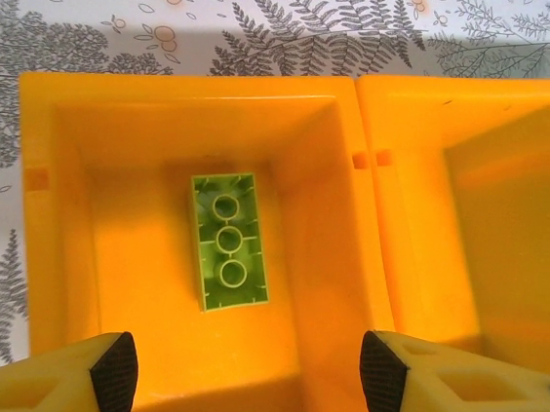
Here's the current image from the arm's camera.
Prompt: Moving forward 20 centimetres along where it's aimed, does the hand stay short of the lime green lego?
Response: Nope

Prompt: Looking at the image, how far left or right of the fingertips is the lime green lego?
Response: Centering the tool tip on the lime green lego calls for a sideways translation of 0.8 centimetres left.

